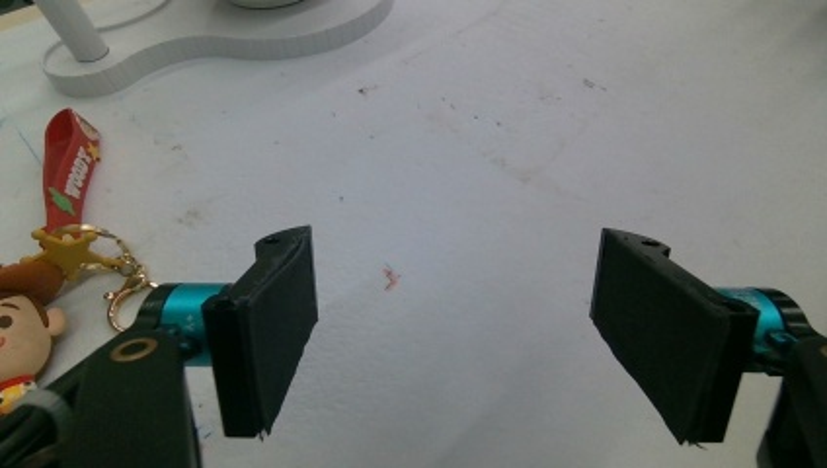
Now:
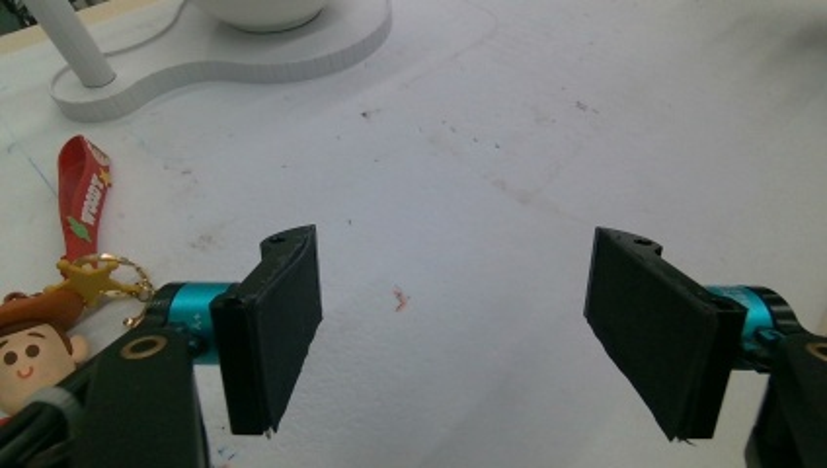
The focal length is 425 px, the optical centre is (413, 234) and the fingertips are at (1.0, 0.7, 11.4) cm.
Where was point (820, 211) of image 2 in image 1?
out of view
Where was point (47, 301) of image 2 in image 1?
[24, 272]
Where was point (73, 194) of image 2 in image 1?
[58, 166]
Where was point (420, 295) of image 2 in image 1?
[411, 274]
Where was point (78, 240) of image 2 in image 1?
[60, 212]
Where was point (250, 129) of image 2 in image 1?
[244, 105]
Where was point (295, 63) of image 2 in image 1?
[292, 38]
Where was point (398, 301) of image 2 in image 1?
[388, 279]
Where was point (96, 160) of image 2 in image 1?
[84, 134]
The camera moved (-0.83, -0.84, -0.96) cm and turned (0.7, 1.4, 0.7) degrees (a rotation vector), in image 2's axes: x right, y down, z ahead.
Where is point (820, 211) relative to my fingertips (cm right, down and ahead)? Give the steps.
Match in image 1: out of view, so can't triangulate
Depth by eye ≈ 23.3 cm
Right of the camera ≈ 22.5 cm
Down from the camera ≈ -1.3 cm
Offset = (right, down, depth) − fingertips = (22.5, -1.3, 23.3) − (1.0, 0.7, 11.4) = (21.5, -2.0, 11.9) cm
Would the fingertips close on that exact spot? no
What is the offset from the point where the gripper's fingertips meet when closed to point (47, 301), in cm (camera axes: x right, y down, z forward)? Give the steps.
Match in image 1: (24, 272)
Lens distortion: small
Corrected for the turn = (24, 272) rotated by (-0.7, -1.4, -0.7) degrees = (5, 283)
Parallax in x = 5 − 47 = -42 px
Pixels from centre = 5 − 413 = -408 px
Depth = (focal length × move right − pixels from centre × move ahead) ÷ parallax = (425 × (-0.83) − (-408) × (-0.96)) ÷ (-42) = (-352.75 − 391.68) ÷ (-42) = -744.43 ÷ (-42) = 17.7 cm
Right of the camera ≈ -15.4 cm
Down from the camera ≈ 2.8 cm
Offset = (right, down, depth) − fingertips = (-15.4, 2.8, 17.7) − (1.0, 0.7, 11.4) = (-16.4, 2.1, 6.3) cm
Would the fingertips close on that exact spot? no
